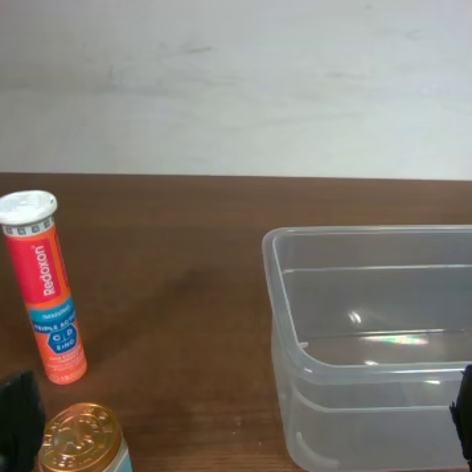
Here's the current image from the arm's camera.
In the gripper's forward direction, the gap from the tips to the container seen at x=406, y=302 measures 21.3 cm.
The forward distance from the fingertips along the tool axis to the gold-capped jar seen at x=83, y=447 is 7.1 cm.
For alignment with the container seen at x=406, y=302, the direction of travel is right.
The lateral move that lines the hand up with the gold-capped jar seen at x=83, y=447 is 8.2 cm left.
Seen from the wrist camera, the gold-capped jar seen at x=83, y=447 sits off the gripper axis vertically, at 11.0 cm down.
